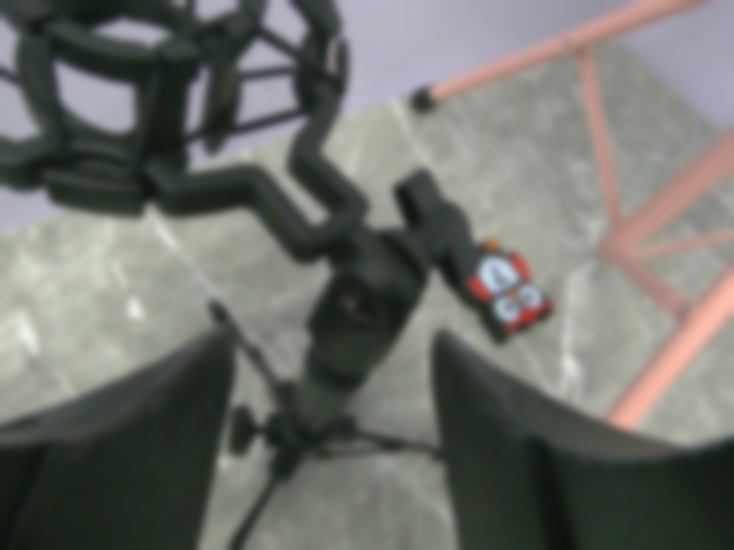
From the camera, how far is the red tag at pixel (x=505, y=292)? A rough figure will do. ~35 cm.
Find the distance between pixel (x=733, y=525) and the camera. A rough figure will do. ~4 cm.
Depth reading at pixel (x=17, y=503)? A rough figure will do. ~5 cm.
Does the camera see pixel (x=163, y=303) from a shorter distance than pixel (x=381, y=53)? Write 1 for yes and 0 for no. 1
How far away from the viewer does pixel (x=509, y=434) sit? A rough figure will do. ~7 cm.
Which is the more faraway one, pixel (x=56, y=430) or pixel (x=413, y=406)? Pixel (x=413, y=406).
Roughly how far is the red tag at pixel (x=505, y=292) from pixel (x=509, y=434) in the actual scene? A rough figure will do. ~28 cm.
